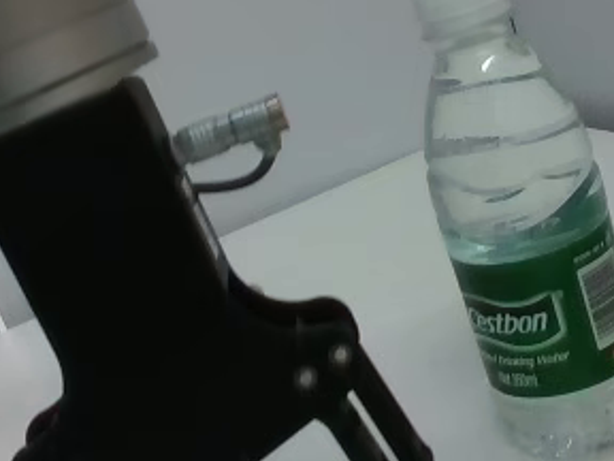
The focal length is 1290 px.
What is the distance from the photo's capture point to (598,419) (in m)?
0.45

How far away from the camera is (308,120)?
2.888 ft

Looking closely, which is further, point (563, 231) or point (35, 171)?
point (563, 231)

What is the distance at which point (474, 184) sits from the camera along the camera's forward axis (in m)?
0.43

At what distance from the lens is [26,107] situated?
0.28 m

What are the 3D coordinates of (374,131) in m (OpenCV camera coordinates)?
(0.047, -0.069, 0.899)

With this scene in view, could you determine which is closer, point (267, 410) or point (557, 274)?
point (267, 410)

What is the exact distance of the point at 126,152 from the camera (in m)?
0.29

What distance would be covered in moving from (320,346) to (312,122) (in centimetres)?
57.5

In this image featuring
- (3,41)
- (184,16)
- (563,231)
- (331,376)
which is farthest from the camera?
(184,16)

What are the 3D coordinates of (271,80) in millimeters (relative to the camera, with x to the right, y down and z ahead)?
(-23, -101, 865)

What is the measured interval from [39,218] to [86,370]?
0.04 meters

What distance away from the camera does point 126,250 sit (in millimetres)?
298

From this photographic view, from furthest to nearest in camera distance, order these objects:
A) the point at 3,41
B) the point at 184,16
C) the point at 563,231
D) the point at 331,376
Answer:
the point at 184,16 → the point at 563,231 → the point at 331,376 → the point at 3,41

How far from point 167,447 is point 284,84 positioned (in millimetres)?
574

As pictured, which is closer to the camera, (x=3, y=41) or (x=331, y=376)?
(x=3, y=41)

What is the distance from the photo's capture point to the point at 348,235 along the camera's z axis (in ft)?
2.58

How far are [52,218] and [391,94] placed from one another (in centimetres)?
62.0

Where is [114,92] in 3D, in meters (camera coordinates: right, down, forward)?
(-0.043, -0.031, 0.289)

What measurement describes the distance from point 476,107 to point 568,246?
56 millimetres

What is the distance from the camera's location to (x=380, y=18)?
880mm

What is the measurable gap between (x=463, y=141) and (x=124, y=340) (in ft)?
0.55

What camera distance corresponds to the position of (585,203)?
43.4 cm
